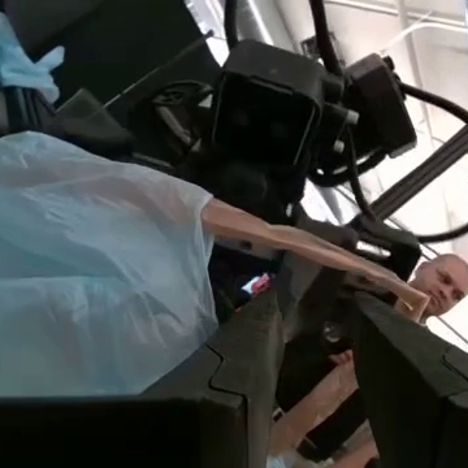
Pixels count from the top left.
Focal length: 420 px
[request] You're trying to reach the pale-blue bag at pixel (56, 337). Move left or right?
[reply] Confirmed: left.
